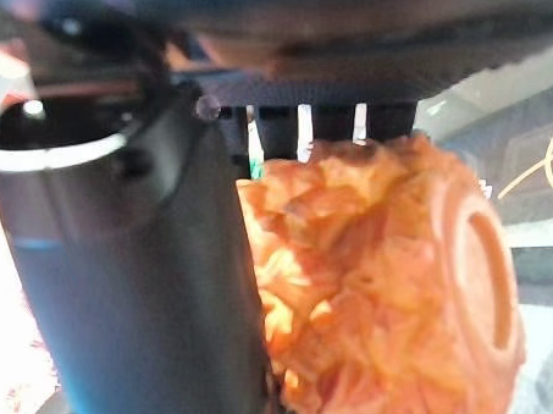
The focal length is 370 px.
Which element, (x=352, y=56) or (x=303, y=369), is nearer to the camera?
(x=352, y=56)

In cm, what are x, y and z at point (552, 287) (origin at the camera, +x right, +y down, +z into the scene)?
(18.1, 5.3, 23.3)

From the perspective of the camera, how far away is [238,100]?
0.077 m

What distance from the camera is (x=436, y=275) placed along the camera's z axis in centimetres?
8.2

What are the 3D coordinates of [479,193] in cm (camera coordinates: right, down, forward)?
(5.1, -0.4, 9.1)

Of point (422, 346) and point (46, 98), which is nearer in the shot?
point (46, 98)

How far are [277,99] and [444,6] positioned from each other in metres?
0.037

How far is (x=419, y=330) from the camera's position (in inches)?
3.19

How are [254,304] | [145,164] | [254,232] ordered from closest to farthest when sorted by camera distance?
1. [145,164]
2. [254,304]
3. [254,232]

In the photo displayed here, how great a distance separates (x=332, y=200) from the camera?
92mm

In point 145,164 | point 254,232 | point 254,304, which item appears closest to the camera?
point 145,164

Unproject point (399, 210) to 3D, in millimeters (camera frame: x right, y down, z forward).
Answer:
(29, 1, 86)

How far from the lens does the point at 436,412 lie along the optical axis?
81 millimetres

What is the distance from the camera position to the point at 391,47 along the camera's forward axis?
0.178 ft

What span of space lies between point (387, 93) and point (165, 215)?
5.0 centimetres

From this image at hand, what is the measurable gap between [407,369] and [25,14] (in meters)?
0.092

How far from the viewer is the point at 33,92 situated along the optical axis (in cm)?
5.2

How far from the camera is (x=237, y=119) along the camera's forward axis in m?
0.108

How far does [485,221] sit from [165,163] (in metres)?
0.080

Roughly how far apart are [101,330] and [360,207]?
0.196ft

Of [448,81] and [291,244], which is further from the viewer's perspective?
[291,244]

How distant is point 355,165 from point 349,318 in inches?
1.47

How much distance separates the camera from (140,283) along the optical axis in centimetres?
5.4
